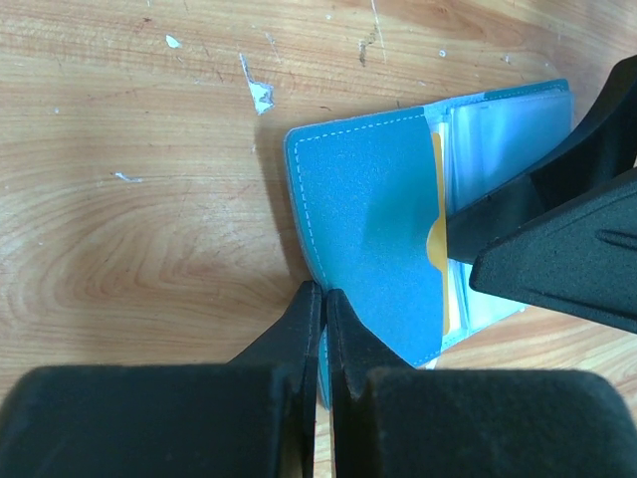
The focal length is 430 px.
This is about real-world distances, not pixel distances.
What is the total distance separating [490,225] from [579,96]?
10.5 cm

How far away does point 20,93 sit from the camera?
0.345ft

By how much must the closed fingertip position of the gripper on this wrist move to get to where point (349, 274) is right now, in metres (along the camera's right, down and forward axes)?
(0.008, -0.008, 0.001)

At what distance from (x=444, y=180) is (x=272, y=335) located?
0.344ft

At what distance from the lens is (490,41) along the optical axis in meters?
0.18

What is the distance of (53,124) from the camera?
10.9 centimetres

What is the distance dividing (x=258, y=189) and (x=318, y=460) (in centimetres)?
8.1

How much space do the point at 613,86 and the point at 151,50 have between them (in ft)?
0.59

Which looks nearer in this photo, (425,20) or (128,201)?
(128,201)

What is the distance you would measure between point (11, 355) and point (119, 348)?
2.5 centimetres

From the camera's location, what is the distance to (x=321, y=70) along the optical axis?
0.473 ft

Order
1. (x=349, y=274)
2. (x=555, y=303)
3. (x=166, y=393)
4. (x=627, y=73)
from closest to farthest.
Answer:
(x=166, y=393)
(x=555, y=303)
(x=349, y=274)
(x=627, y=73)

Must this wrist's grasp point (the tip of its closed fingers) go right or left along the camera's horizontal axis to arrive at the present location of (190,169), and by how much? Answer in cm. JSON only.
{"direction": "left", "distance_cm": 4.1}

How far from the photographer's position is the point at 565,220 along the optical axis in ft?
0.38

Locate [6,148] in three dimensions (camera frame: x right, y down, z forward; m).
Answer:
(-0.076, -0.022, 0.105)

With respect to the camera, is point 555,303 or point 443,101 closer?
point 555,303

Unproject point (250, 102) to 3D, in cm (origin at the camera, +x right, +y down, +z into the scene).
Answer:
(-2.1, -4.2, 13.4)

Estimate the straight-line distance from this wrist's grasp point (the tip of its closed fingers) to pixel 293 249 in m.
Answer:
0.02

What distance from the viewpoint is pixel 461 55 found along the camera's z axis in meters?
0.17

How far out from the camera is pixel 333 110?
0.15m

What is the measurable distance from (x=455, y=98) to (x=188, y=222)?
11.5 cm

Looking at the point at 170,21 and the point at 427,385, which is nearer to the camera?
the point at 427,385

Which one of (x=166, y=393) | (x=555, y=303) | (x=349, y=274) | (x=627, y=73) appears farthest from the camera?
(x=627, y=73)

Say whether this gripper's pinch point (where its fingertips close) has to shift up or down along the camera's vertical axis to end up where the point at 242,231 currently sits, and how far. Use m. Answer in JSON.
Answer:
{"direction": "up", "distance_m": 0.022}

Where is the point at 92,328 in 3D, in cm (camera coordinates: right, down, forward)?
(-6.3, 2.5, 11.9)

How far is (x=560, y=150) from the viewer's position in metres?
0.17

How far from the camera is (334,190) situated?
14.2 centimetres
